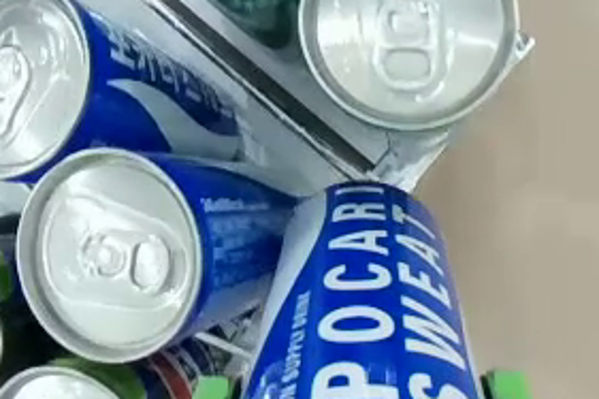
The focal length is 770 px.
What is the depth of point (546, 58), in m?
0.32
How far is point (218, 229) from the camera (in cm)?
19.1
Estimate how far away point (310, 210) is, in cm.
20.7
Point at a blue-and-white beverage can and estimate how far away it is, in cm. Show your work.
Location: (141, 250)
Opposite edges: (141, 357), (163, 156)
Size in the image = √((163 − 141)² + (357 − 156)²) = 202 px
Real size ≈ 5.0 cm
Depth = focal length × real size / size in the image = 770 × 5.0 / 202 = 19.1 cm
